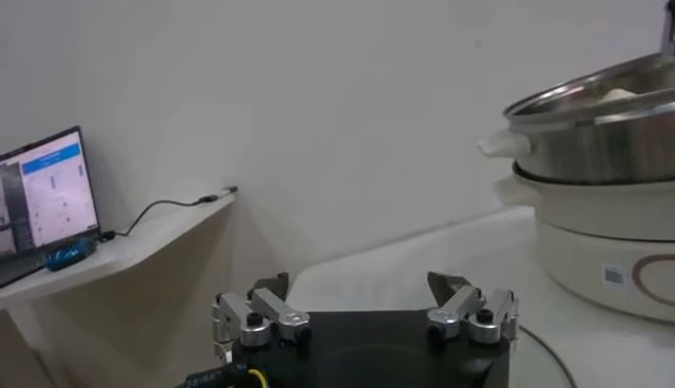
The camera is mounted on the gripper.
- From the camera, how far is the laptop? Tell me briefly.
- Close to 77.6 cm.
- What's the distance from my viewpoint to the spot at pixel 647,35? Tell me briefly.
- Looks like 59.6 cm.
- i need the depth for the spot at pixel 175,216
Tell me briefly.
- About 68.0 cm from the camera.
